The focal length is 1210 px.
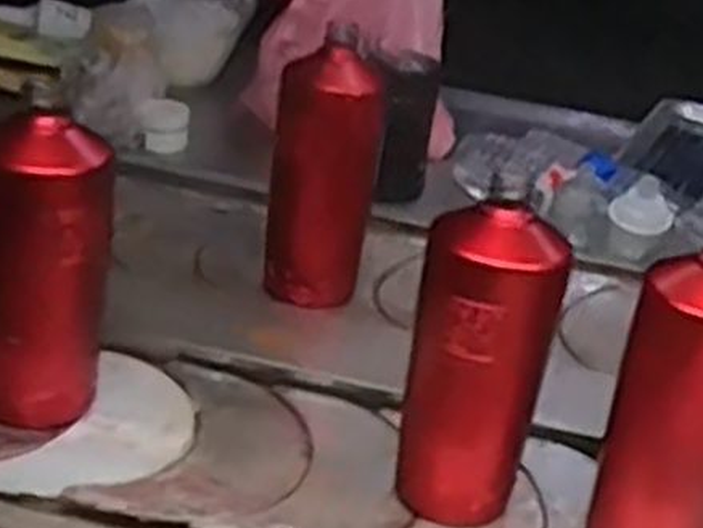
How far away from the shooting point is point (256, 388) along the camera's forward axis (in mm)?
817

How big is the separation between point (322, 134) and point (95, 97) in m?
0.451

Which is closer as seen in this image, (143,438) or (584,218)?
(143,438)

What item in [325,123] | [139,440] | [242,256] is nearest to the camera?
[139,440]

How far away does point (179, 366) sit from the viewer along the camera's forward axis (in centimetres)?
81.9

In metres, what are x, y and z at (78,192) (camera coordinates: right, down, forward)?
(-0.155, -0.041, 0.699)

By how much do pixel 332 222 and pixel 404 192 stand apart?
0.938ft

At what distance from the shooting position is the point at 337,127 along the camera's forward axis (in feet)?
3.013

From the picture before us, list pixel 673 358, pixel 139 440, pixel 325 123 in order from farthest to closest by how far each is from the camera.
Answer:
pixel 325 123 → pixel 139 440 → pixel 673 358

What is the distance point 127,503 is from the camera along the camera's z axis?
2.217ft

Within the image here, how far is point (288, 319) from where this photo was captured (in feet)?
3.176

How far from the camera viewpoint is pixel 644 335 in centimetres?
66.0

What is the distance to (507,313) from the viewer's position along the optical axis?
65.7cm

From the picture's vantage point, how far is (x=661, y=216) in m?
1.088

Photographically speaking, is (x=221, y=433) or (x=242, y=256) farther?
(x=242, y=256)

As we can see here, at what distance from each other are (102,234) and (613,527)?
34.9 centimetres

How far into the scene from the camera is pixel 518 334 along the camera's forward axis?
67.2 centimetres

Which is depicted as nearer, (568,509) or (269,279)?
(568,509)

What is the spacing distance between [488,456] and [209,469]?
0.554 ft

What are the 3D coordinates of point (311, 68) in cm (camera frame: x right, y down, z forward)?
(-3.0, -14.6, 91.6)

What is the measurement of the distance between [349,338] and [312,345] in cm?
3.3

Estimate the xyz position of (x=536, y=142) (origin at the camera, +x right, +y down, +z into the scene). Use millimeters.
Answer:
(190, -125, 1242)

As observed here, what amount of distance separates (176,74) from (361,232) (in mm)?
510
